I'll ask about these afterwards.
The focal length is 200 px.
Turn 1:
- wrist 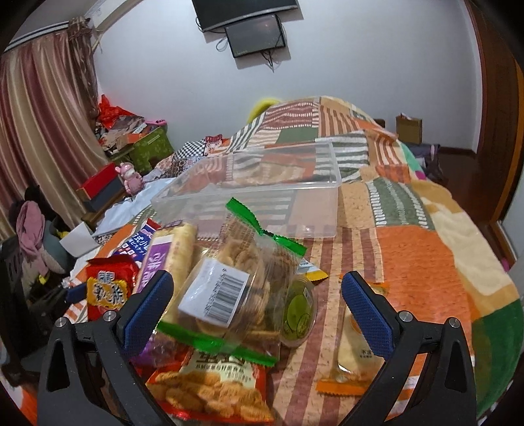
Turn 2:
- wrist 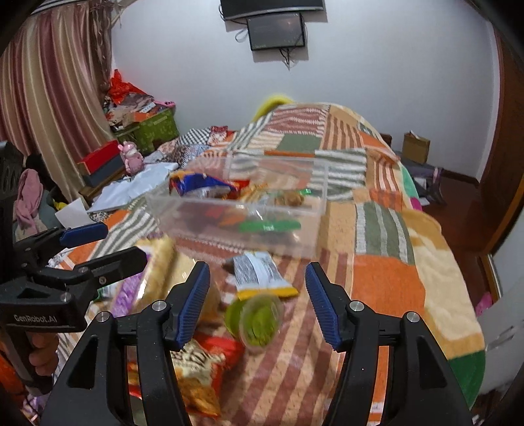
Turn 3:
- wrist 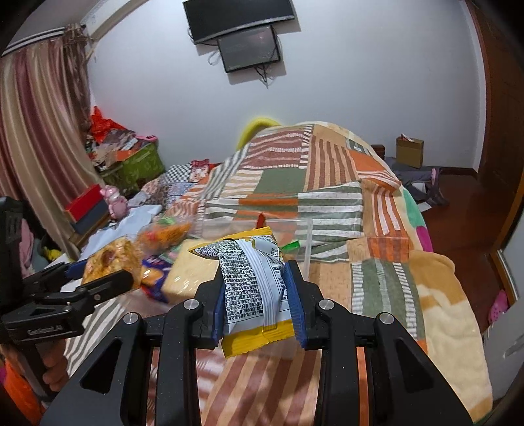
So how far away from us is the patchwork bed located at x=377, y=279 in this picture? 21.7 centimetres
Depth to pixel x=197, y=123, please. 148.5 centimetres
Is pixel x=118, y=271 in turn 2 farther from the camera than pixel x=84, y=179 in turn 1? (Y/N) N
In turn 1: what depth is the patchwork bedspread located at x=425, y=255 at 16.5 centimetres
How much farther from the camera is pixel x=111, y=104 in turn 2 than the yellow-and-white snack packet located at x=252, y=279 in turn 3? 128.1 centimetres
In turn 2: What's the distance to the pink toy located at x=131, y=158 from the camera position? 96.8 centimetres
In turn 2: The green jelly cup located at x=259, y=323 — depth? 15.5 centimetres
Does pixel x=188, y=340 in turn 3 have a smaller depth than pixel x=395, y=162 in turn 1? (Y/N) Y
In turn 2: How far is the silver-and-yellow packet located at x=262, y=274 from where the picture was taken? 20.5 centimetres
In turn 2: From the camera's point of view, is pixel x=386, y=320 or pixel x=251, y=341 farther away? Pixel x=251, y=341
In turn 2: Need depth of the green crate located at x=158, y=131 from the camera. 146.8 centimetres
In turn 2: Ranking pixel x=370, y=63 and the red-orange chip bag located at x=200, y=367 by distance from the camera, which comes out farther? Pixel x=370, y=63
